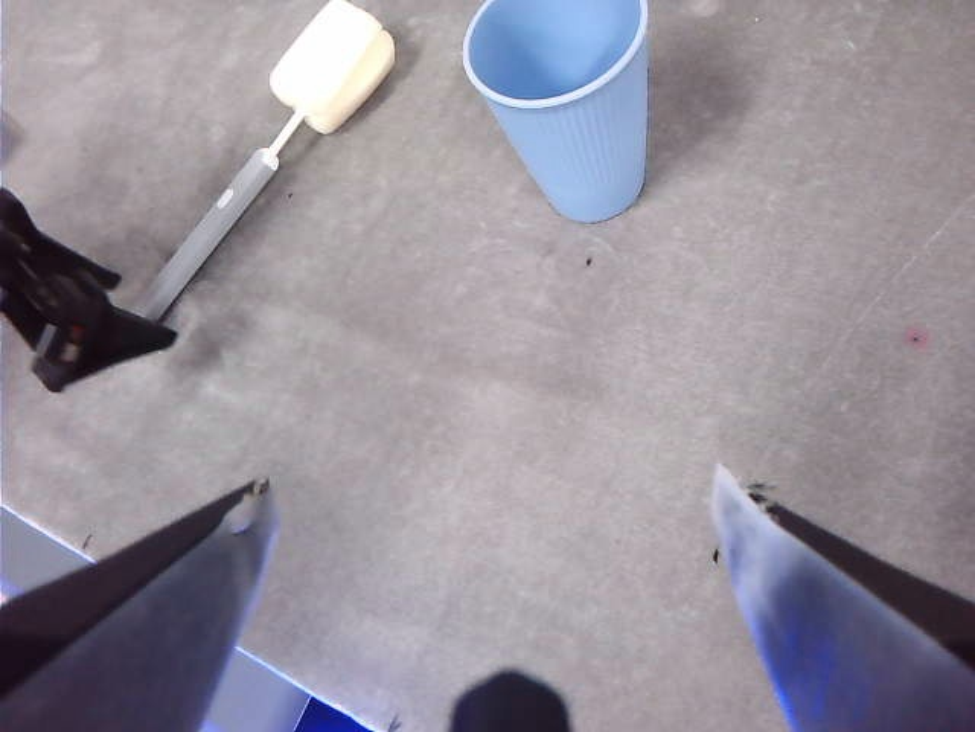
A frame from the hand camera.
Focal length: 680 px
If the blue ribbed cup were exchanged with the handle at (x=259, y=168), would the blue ribbed cup have to travel rightward in the camera's view?
Answer: no
From the camera's viewpoint, would 'go right of the handle' be a good hint for finding the blue ribbed cup?
Answer: yes
